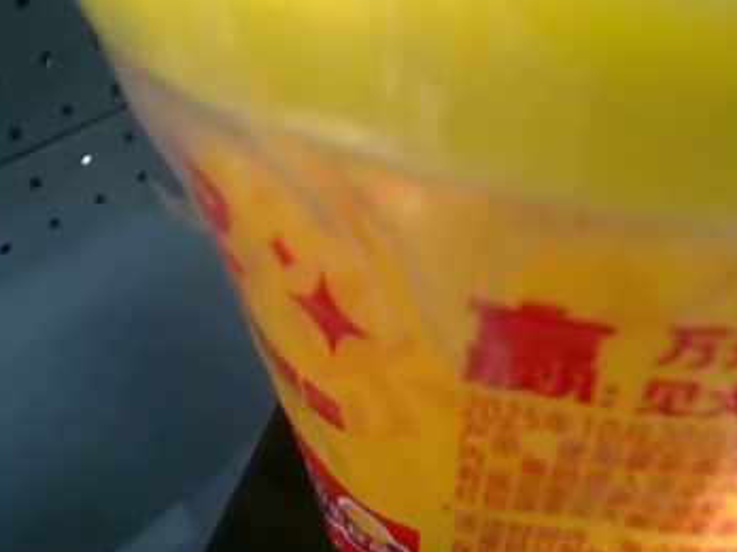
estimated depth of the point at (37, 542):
24.3 centimeters.
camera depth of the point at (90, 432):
27.7 centimeters.
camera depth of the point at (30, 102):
30.8 centimeters.
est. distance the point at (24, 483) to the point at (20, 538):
2.2 centimeters.
